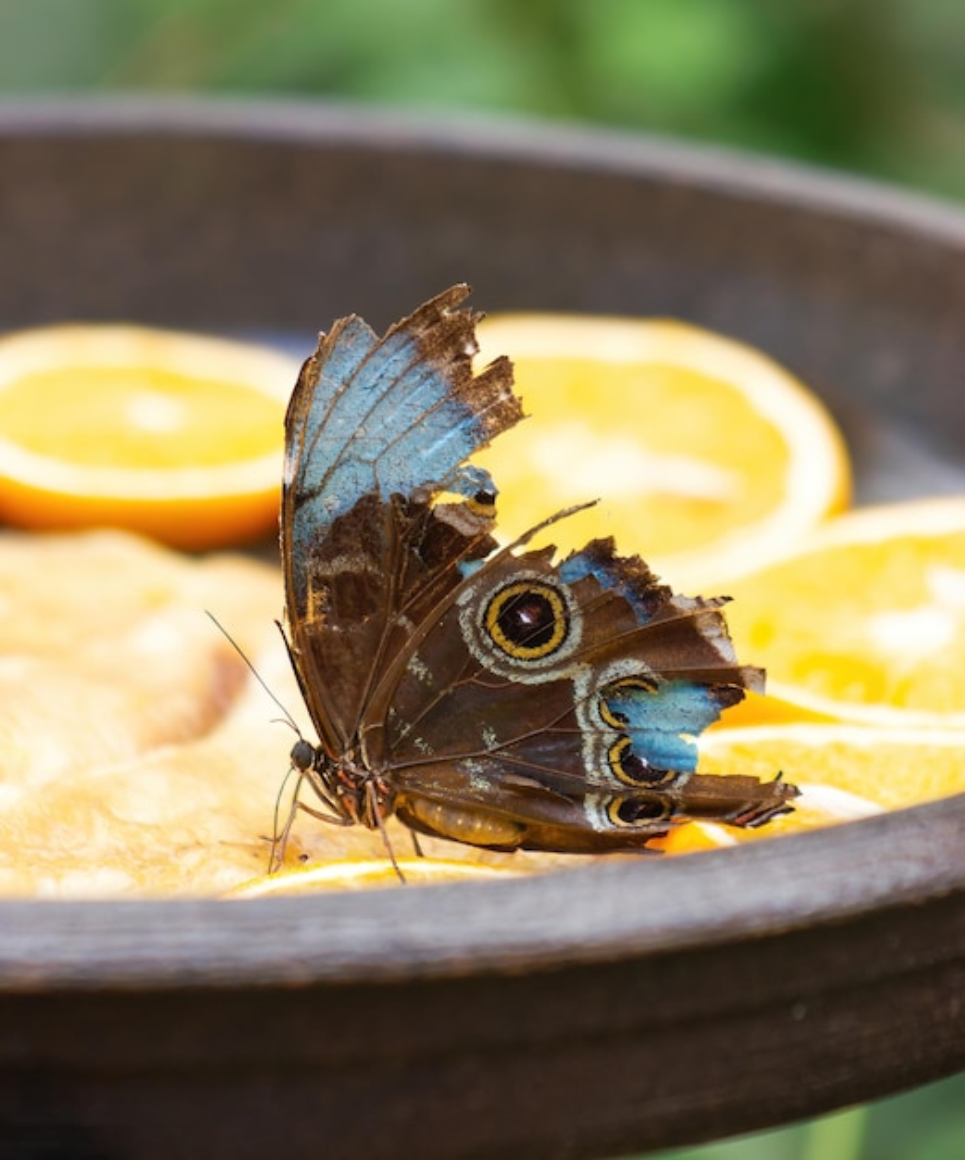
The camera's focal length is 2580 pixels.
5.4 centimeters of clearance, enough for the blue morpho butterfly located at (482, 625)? No.
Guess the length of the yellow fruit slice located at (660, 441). 7.9 centimeters.
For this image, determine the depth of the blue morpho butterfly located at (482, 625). 36.5 centimeters.
